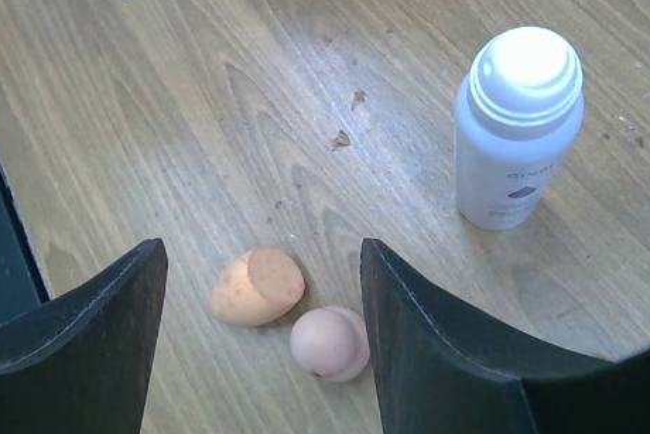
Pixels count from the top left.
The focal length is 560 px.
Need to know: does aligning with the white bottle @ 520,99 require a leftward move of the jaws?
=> No.
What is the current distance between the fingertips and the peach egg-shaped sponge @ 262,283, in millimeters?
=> 148 mm.
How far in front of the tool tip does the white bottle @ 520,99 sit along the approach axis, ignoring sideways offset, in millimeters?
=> 44 mm.
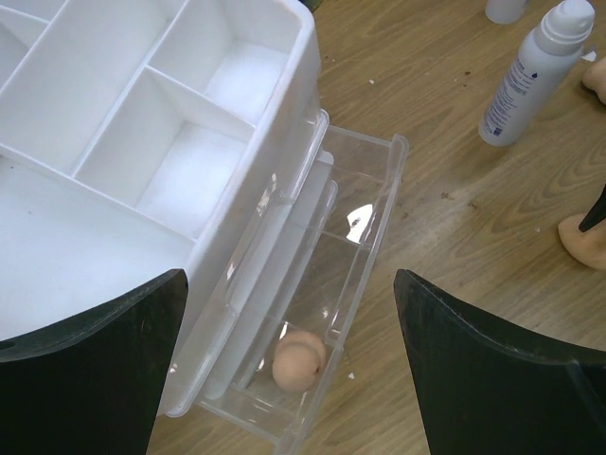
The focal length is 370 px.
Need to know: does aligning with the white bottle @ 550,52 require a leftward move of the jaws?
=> No.
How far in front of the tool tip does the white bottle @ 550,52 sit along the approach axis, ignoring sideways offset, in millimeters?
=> 199 mm.
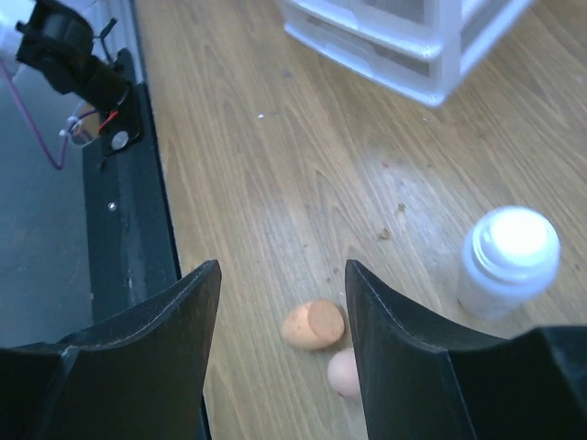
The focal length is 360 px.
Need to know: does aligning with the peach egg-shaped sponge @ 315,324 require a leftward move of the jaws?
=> No.
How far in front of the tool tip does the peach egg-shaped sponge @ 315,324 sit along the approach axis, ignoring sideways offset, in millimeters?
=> 42 mm.
